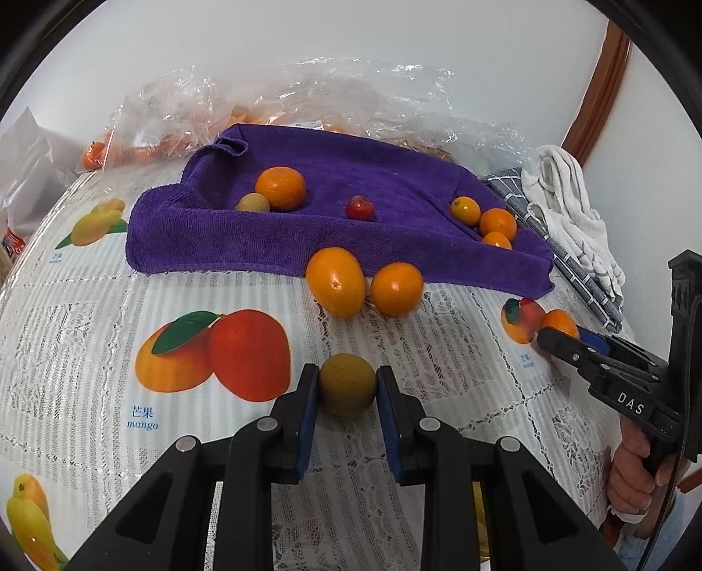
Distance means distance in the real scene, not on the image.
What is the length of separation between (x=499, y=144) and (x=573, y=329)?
1.031ft

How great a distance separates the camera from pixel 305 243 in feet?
0.500

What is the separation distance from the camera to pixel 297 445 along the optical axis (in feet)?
0.234

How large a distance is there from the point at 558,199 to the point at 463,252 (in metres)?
0.301

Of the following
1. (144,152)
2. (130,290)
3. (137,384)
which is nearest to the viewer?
(137,384)

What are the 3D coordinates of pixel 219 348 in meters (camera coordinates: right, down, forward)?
(-0.065, 0.022, 0.124)

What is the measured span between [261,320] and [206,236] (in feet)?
0.192

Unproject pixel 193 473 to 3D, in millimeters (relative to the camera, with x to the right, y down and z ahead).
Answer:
(-41, 45, 53)

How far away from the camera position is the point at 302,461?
0.230 ft

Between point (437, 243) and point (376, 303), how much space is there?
63 mm

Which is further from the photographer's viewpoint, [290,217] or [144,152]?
[144,152]

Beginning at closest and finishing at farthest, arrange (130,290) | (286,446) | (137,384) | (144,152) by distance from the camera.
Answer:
(286,446) → (137,384) → (130,290) → (144,152)

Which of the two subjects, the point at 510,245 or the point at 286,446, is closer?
the point at 286,446

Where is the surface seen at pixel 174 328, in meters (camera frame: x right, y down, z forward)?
(-0.093, 0.013, 0.123)

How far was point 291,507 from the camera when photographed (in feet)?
0.284

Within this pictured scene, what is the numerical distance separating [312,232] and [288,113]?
23.9 cm

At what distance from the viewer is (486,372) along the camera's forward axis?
0.514 ft

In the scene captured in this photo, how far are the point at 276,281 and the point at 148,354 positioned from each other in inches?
3.45

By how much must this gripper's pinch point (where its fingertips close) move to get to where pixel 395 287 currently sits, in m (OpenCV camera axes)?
(0.026, -0.044, 0.017)

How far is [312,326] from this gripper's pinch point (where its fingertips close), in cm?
3.4

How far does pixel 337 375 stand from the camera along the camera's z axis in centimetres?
10.8

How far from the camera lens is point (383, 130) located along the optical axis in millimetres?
304

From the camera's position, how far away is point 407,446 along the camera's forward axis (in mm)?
71

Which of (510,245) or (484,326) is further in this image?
(510,245)

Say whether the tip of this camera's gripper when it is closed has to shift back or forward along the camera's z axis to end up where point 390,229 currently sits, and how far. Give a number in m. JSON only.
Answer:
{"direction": "forward", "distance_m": 0.031}

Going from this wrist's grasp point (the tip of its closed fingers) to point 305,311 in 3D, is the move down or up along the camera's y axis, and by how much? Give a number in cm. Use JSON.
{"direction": "up", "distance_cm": 3.1}

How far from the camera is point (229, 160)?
20.8cm
